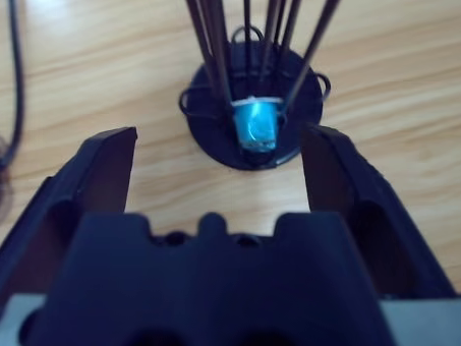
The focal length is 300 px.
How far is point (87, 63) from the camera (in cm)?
27.6
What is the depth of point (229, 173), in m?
0.244
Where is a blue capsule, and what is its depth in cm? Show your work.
Location: (254, 124)
Opposite edges: (234, 125), (277, 125)
Span in pixels = 277 - 234 = 43 px
Real span ≈ 2.5 cm
Distance = focal length · real span / span in pixels = 300 · 2.5 / 43 = 17.4 cm
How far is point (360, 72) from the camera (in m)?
0.249
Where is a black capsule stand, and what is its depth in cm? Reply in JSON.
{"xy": [218, 135], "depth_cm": 24.1}
